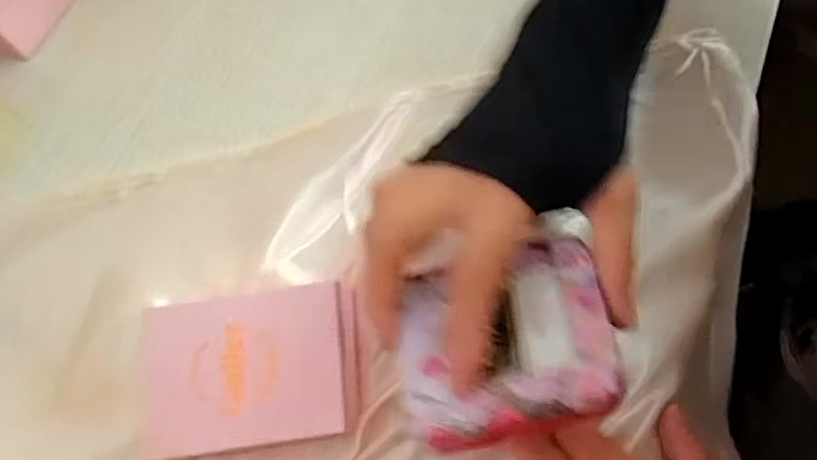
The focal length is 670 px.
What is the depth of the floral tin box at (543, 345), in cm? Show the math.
Opposite edges: (397, 373), (611, 319)
Real size ≈ 8.7 cm
Size in the image = √((611 − 397)² + (373 − 319)²) = 221 px
Distance = focal length × real size / size in the image = 670 × 8.7 / 221 = 26.4 cm
